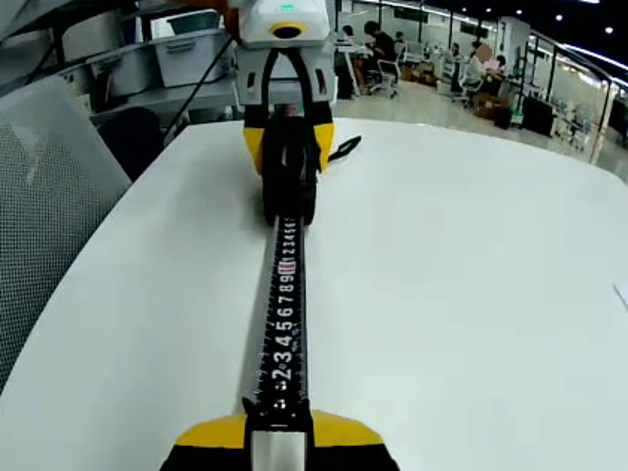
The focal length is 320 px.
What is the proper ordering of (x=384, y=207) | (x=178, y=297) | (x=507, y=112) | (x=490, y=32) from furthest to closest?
(x=490, y=32), (x=507, y=112), (x=384, y=207), (x=178, y=297)

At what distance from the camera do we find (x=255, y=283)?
22.4cm

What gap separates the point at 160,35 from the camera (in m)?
2.417

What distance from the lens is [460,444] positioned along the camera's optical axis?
13.1 centimetres

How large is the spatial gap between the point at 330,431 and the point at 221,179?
0.322 metres

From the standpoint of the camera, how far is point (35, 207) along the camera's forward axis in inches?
9.06

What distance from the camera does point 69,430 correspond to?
0.116 meters

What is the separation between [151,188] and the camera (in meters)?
0.344

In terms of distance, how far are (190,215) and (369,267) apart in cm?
18.0

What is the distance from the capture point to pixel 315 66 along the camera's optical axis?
0.279 metres

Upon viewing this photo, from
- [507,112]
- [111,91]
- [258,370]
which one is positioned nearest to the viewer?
[258,370]

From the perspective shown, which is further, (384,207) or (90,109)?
(90,109)

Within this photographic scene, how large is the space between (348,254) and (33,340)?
0.266 m

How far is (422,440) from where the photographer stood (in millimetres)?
135

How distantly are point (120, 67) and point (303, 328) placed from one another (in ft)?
4.803

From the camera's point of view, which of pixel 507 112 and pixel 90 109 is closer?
pixel 90 109

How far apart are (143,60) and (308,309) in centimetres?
142.2

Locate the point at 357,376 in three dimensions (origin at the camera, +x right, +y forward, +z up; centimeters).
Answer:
(2.6, 16.8, -8.0)

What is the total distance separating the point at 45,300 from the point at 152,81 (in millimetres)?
1342

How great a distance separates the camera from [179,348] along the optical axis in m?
0.175

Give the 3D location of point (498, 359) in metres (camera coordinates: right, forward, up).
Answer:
(0.128, 0.175, -0.080)

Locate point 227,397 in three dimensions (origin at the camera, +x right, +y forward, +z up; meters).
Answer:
(-0.046, 0.152, -0.089)

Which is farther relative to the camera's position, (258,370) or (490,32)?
(490,32)
